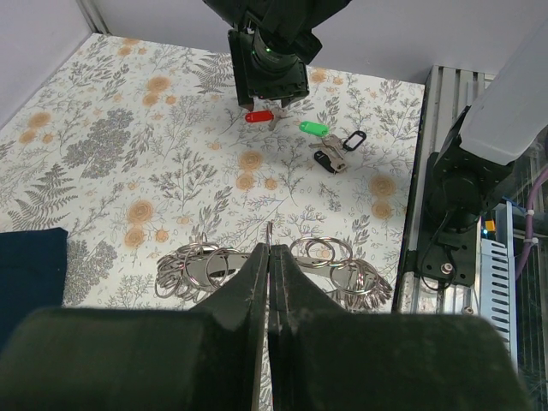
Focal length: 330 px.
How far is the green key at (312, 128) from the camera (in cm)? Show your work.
Actual size: about 4.7 cm
Opposite edges: (299, 125), (327, 132)
Size in pixels = sqrt((327 - 299)^2 + (132 - 125)^2) = 29 px
Distance from the camera = focal length * actual size / size in pixels = 330 * 4.7 / 29 = 53.5 cm
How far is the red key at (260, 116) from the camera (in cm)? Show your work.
Actual size: about 4.8 cm
Opposite edges: (245, 118), (273, 115)
Size in pixels = sqrt((273 - 245)^2 + (118 - 115)^2) = 28 px
Distance from the camera = focal length * actual size / size in pixels = 330 * 4.8 / 28 = 56.6 cm
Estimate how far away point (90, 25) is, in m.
0.740
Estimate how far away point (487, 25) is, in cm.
53.6
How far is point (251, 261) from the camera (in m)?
0.117
